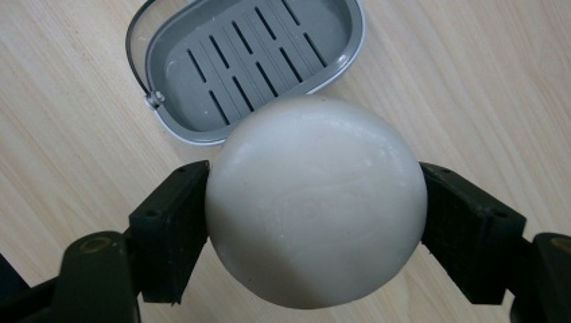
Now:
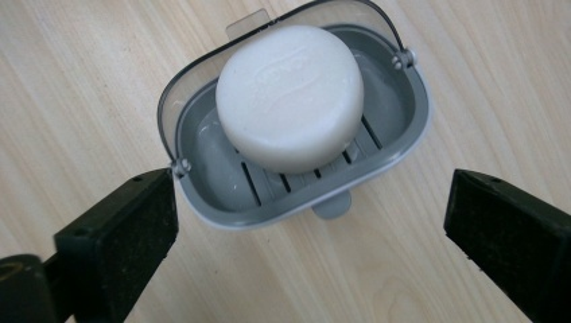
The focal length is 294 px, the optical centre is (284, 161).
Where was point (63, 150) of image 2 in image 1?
[45, 96]
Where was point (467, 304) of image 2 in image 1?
hidden
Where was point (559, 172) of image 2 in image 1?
[497, 80]
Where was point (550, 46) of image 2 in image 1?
out of view
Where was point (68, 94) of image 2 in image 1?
[42, 43]
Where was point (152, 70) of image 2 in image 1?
[118, 14]
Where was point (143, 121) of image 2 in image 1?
[115, 63]
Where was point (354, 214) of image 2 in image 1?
hidden
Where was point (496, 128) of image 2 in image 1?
[437, 43]
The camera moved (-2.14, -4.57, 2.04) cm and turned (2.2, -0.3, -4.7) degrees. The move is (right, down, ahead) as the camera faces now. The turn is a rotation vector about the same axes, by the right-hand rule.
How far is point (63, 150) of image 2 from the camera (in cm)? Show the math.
Same point in image 1: (45, 96)
Lens distortion: small
Without the rotation = (45, 96) rotated by (-2.2, 0.3, 4.7) degrees = (55, 89)
Shift in y = 89 - 150 = -61 px
Pixels from centre = 89 - 161 = -72 px
Depth = (focal length * move down - pixels from centre * move ahead) / shift = (294 * (-4.57) - (-72) * 2.04) / (-61) = (-1343.58 - (-146.88)) / (-61) = -1196.7 / (-61) = 19.6 cm
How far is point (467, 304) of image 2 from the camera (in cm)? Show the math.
Same point in image 1: hidden, so can't triangulate
Estimated depth ≈ 20.4 cm
